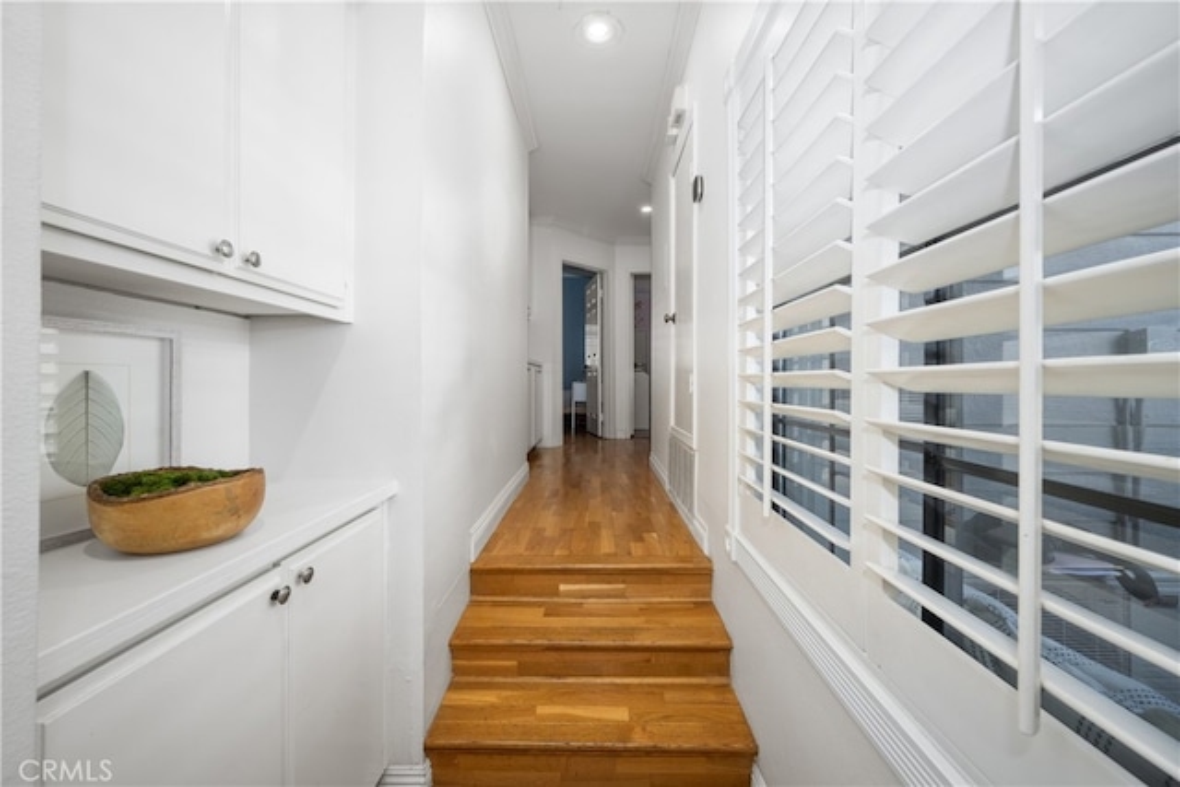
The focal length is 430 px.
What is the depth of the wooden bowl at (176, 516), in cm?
70.5
